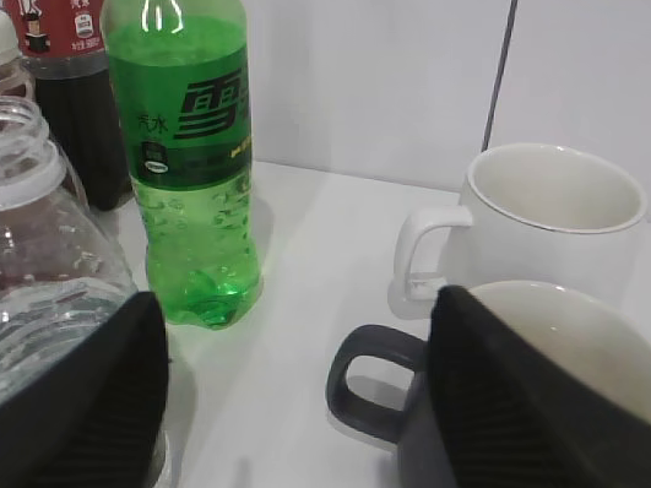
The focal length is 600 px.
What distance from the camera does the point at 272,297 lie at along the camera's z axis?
13.44 inches

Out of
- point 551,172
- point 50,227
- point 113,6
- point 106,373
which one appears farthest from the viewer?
point 551,172

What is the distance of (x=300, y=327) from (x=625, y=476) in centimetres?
26.3

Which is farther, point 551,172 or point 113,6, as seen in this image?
point 551,172

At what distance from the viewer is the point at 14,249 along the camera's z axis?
15.8cm

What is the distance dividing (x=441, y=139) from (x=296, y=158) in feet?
0.370

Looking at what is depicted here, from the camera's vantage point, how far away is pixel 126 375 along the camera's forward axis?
0.097 meters

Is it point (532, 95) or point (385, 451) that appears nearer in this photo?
point (385, 451)

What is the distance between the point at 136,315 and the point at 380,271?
0.267 meters

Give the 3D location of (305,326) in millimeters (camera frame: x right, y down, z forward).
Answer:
(-11, 44, 323)

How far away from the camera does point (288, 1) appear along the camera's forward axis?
392 mm

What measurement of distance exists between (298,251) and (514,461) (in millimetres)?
298

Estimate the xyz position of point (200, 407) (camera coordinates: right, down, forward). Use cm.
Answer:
(-5.7, 7.5, 28.0)

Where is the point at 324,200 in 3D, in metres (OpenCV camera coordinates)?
(-0.001, -0.031, 0.427)

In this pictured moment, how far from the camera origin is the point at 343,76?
0.415m

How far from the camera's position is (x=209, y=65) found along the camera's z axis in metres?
0.237

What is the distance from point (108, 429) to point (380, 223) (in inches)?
12.77

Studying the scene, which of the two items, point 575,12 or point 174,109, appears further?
point 575,12

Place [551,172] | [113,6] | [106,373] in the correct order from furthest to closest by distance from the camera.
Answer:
[551,172] → [113,6] → [106,373]

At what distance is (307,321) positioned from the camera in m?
0.327

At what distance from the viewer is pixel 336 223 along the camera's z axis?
1.322ft

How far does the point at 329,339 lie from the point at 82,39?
0.222m

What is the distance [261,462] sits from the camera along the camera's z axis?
0.259 meters
